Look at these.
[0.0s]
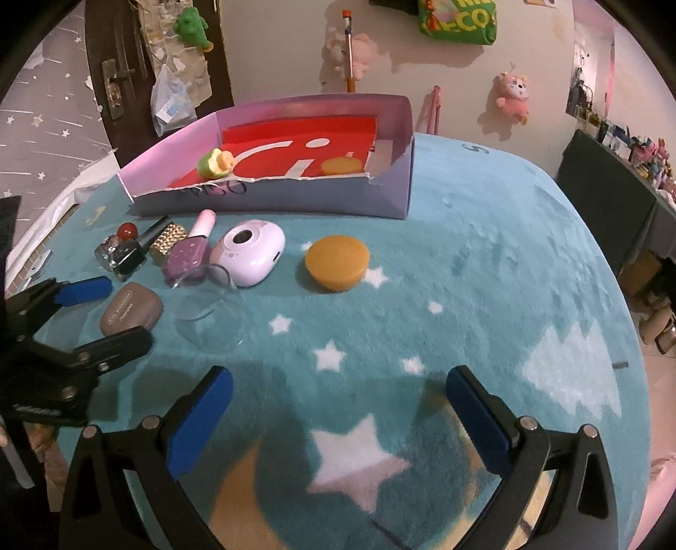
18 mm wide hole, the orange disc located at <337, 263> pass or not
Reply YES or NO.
NO

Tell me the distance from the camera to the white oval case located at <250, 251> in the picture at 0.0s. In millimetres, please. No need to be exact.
149 mm

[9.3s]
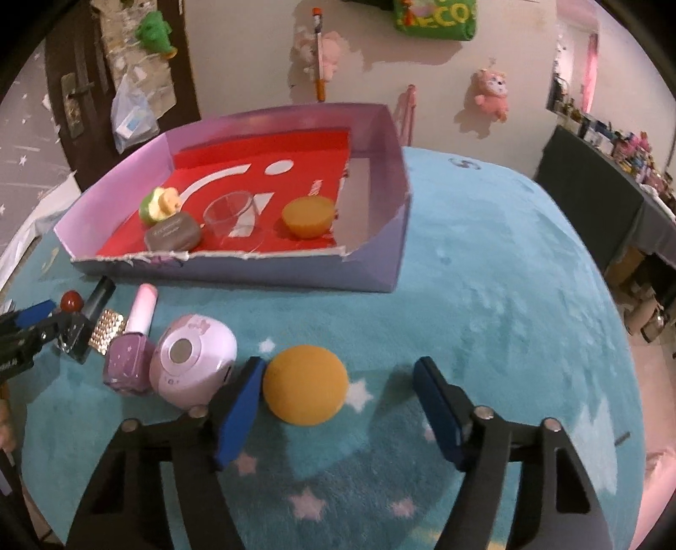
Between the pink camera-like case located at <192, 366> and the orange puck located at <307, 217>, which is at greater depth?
the orange puck

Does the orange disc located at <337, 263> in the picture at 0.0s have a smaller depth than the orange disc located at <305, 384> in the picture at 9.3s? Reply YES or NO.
NO

